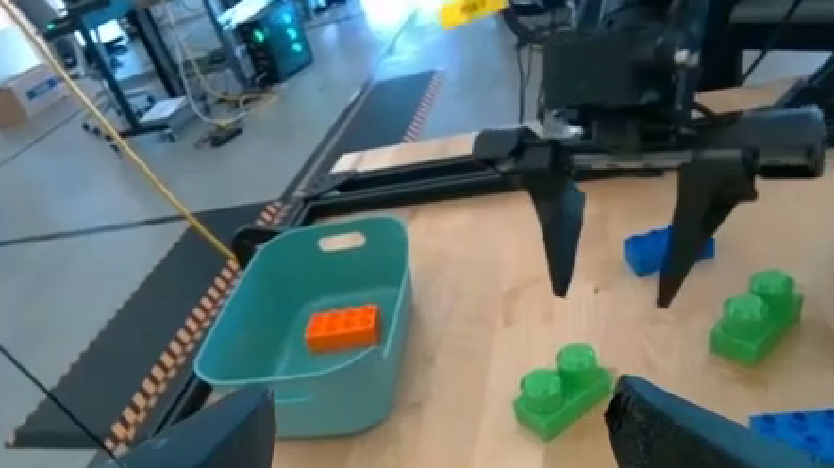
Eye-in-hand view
Suppose I rotate this shot 90° counterclockwise to make it portrait. Will the orange block at (340,331) sit lower or higher in the frame than the green block at (761,316)? lower
Should a rope on the green block at (761,316) be pulled rightwards to centre it in the frame? no
